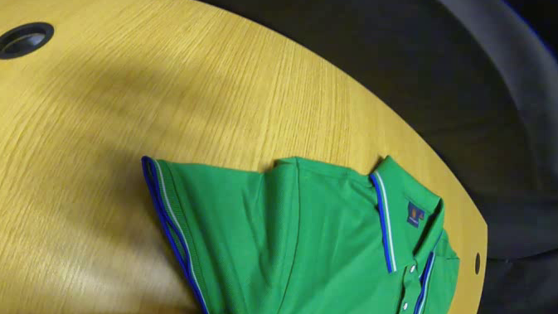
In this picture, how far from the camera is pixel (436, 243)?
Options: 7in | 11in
11in
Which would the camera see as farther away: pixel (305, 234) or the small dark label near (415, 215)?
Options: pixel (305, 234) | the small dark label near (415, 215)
the small dark label near (415, 215)
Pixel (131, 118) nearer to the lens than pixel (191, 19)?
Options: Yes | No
Yes
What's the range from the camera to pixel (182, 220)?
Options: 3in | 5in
5in
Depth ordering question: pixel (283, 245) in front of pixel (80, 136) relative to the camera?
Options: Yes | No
No
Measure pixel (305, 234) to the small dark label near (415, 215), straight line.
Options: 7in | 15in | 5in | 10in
7in
